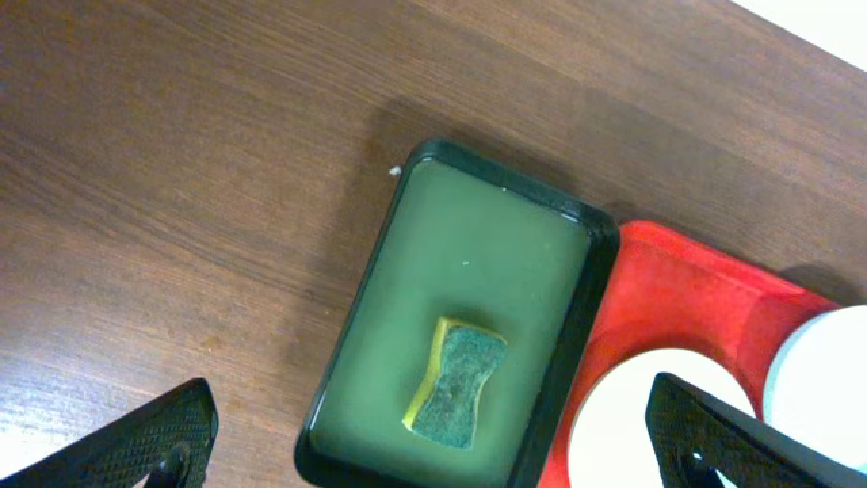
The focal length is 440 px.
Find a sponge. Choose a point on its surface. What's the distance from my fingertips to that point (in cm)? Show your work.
Where the fingertips would meet: pixel (430, 400), depth ≈ 9.5 cm
Sponge: pixel (468, 350), depth ≈ 34.5 cm
Ahead = object depth - fingertip depth = 34.5 - 9.5 = 25.0 cm
Right of the fingertips ≈ 2.7 cm
Down from the fingertips ≈ 4.9 cm
Distance = √(ahead² + right² + down²) = √(25.0² + 2.7² + 4.9²) = 25.6 cm
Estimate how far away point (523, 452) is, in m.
0.37
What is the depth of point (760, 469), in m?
0.06
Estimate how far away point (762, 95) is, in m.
0.44
